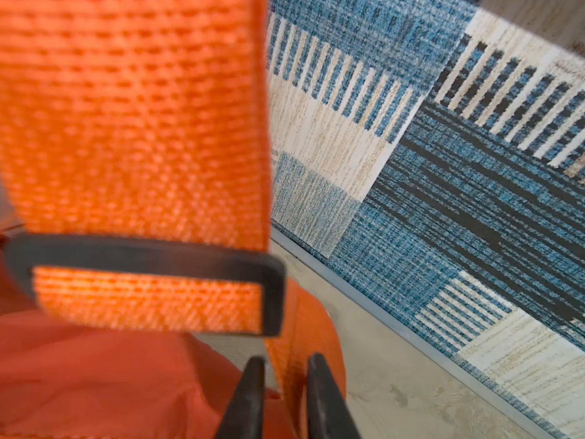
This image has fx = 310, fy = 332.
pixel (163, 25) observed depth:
0.042 meters
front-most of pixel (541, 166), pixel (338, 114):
pixel (541, 166)
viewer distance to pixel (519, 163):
0.310 meters
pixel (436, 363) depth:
0.419 meters
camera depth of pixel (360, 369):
0.378 meters
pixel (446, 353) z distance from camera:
0.459 meters
